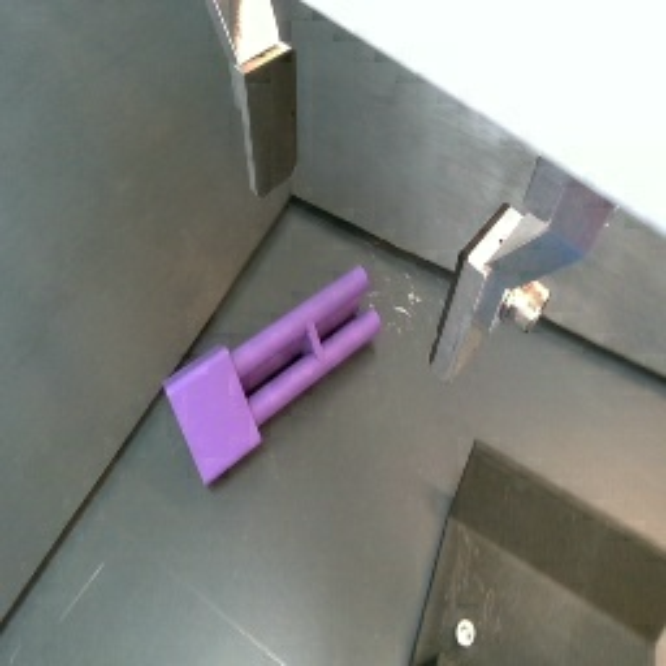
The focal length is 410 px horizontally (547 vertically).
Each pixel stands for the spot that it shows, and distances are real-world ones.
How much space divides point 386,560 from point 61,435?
0.21 m

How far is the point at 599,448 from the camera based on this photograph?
0.28 metres

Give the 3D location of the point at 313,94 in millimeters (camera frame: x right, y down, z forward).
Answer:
(-11, -164, 368)

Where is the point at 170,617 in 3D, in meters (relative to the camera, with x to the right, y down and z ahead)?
(-0.090, 0.123, 0.234)

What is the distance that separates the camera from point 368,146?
35.7 centimetres

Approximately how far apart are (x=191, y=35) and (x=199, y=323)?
0.17m

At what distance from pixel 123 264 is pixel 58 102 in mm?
84

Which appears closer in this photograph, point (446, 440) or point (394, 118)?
point (446, 440)

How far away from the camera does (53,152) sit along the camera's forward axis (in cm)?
25.4

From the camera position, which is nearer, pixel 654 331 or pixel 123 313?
pixel 123 313

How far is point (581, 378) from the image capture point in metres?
0.31

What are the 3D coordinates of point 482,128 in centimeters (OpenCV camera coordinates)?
(12.7, -12.5, 32.6)

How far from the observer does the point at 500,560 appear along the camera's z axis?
24.4 cm

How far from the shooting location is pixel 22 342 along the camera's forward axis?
23.8 centimetres

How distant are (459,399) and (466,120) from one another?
0.17 m

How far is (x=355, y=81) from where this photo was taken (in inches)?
13.98

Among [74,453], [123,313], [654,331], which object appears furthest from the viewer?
[654,331]

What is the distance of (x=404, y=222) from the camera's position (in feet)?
1.16

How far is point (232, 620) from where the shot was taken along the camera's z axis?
23.4 cm

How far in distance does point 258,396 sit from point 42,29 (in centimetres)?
22.1

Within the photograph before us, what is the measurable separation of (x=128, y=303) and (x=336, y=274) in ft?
0.54

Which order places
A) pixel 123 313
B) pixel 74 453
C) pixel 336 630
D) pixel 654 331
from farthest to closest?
pixel 654 331, pixel 123 313, pixel 74 453, pixel 336 630

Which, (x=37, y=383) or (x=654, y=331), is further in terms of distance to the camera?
(x=654, y=331)
